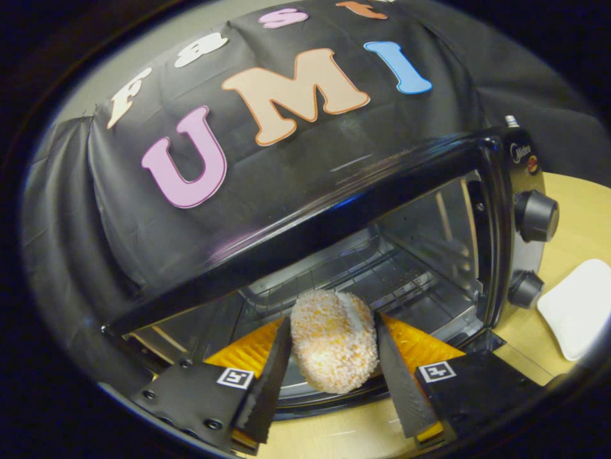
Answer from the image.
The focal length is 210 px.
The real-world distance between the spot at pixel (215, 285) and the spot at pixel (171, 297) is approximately 1 inch.
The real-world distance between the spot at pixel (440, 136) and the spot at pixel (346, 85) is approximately 13 inches.
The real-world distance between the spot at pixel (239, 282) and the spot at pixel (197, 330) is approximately 6 inches.
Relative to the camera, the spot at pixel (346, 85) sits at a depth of 18 inches.
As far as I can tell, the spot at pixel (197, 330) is 6 inches from the camera.
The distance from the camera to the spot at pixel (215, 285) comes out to 3 inches.
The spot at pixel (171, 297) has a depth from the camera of 3 inches.
